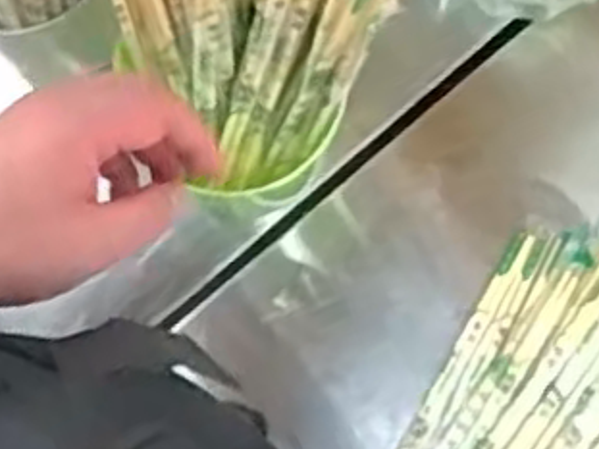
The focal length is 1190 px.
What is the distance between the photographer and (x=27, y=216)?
0.467 m

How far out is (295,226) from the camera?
2.301 feet

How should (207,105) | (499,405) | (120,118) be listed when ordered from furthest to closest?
(499,405) → (207,105) → (120,118)

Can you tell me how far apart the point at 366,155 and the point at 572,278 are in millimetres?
139

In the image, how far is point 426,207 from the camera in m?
0.696

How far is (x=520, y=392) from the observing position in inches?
25.54

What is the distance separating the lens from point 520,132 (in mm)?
699

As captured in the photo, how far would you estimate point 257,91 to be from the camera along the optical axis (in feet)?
1.934

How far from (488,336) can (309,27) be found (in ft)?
0.714

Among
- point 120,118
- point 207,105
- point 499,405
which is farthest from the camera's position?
point 499,405

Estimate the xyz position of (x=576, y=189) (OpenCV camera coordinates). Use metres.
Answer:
(0.160, -0.020, 0.687)

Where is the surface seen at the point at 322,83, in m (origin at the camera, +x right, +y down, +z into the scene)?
(0.011, -0.068, 0.571)

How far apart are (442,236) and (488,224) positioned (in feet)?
0.090

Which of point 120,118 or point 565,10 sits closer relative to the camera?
point 120,118

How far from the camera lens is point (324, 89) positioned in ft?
1.880

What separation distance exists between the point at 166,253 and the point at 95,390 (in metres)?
0.324

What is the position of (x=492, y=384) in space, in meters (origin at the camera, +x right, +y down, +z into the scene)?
(0.106, 0.088, 0.658)

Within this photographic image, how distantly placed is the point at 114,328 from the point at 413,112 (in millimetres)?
326

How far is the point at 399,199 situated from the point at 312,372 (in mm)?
113

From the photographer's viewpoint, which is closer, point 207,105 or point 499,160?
point 207,105

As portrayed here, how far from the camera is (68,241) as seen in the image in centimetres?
47.5

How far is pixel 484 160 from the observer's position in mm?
697
